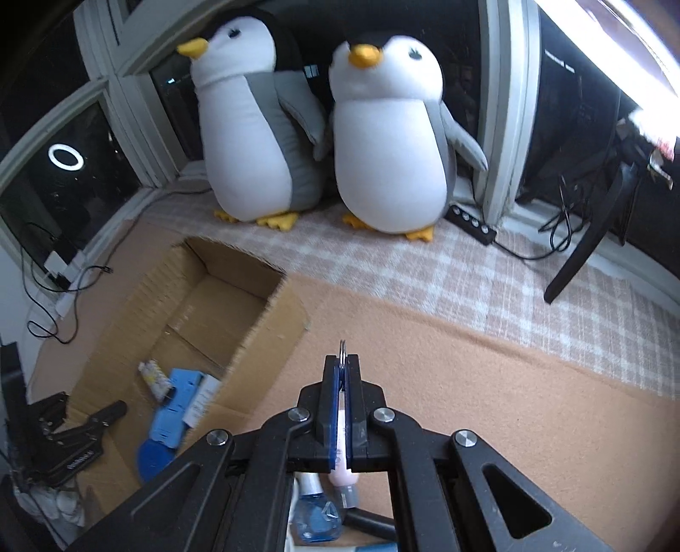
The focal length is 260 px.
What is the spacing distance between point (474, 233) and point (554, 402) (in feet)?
0.644

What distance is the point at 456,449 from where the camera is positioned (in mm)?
60

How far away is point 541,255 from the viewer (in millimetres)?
235

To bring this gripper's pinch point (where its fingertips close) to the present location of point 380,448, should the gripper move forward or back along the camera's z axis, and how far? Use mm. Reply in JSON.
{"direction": "back", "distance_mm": 61}

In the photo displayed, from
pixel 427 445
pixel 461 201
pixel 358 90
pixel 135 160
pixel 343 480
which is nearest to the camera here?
pixel 427 445

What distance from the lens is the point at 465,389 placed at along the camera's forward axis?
177 mm

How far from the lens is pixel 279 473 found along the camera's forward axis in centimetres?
5.4

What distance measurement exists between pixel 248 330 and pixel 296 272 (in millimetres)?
80

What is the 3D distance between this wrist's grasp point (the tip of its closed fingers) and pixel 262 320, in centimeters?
6.4

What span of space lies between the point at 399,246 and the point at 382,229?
2.6 centimetres

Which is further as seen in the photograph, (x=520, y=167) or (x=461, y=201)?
(x=461, y=201)

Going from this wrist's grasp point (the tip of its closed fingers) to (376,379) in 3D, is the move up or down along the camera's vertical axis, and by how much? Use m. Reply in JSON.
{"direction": "down", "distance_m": 0.029}

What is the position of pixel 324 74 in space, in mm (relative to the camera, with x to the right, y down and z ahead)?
(-21, -269, 235)

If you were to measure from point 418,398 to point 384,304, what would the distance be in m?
0.088

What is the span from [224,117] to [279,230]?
160 millimetres

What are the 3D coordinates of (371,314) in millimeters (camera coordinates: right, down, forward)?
(26, 17, 228)

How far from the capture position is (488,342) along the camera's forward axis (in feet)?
0.636

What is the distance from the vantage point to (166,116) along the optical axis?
41.1cm

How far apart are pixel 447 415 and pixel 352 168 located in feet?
0.739

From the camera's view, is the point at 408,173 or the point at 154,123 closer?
the point at 408,173

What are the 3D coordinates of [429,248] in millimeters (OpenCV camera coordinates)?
(94, -50, 265)

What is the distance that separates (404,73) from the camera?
0.145m

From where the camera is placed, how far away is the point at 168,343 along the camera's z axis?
0.787 feet

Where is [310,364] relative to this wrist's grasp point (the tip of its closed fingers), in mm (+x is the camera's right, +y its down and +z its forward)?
(-26, 20, 81)

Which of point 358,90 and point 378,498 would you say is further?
point 358,90

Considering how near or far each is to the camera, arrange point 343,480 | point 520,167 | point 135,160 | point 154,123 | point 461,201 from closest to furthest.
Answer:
point 343,480 → point 520,167 → point 461,201 → point 154,123 → point 135,160

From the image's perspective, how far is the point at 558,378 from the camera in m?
0.160
